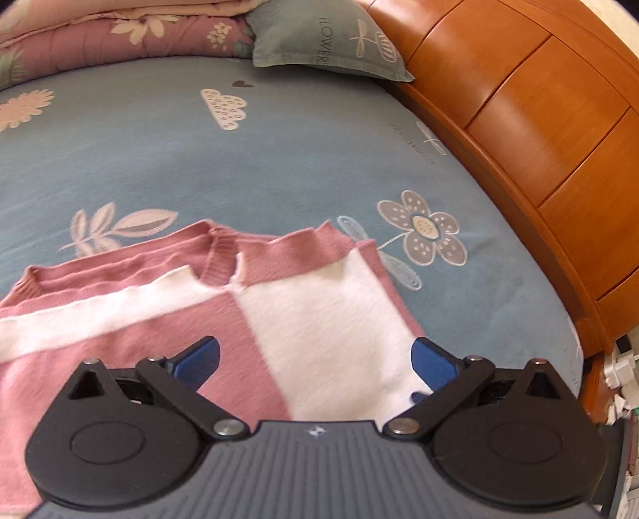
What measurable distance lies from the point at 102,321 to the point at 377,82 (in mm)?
862

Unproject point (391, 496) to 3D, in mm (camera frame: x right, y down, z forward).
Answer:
(13, 38, 38)

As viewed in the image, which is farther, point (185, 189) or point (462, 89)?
point (462, 89)

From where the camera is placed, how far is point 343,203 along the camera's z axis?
1.153 feet

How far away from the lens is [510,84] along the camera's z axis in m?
0.474

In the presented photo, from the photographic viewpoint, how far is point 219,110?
0.365 m

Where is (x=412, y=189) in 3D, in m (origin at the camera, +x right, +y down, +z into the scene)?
(0.154, -0.128, 0.447)

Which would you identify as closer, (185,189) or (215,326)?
(215,326)

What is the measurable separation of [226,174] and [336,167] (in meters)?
0.158

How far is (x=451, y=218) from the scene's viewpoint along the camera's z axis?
1.467ft

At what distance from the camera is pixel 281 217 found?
0.976ft

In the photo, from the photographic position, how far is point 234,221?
0.271 meters

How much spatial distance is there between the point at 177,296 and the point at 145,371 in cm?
12.0

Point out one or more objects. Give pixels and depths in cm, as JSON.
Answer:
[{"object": "orange wooden headboard", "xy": [539, 131], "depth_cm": 45.9}, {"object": "blue flower-print bed sheet", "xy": [200, 160], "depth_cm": 29.7}, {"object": "grey-green pillow", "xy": [320, 40], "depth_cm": 49.6}]

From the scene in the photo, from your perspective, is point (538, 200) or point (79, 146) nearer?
point (79, 146)

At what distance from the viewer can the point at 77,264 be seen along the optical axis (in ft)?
0.593

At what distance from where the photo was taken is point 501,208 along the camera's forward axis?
56.9 centimetres

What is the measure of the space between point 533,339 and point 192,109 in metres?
0.610
